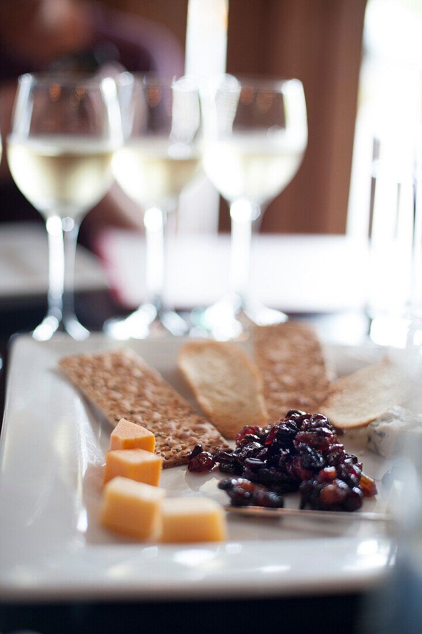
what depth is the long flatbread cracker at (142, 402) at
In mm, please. About 587 millimetres from the camera.
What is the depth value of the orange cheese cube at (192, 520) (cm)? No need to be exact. Estimated at 45 centimetres.
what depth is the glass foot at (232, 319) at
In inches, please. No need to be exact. The glass foot at (232, 319) sits about 31 inches away.
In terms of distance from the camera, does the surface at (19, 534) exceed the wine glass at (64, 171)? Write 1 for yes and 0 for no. 0
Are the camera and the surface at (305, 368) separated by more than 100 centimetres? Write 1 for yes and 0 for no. 0
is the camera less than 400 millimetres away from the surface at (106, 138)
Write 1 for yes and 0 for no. 0
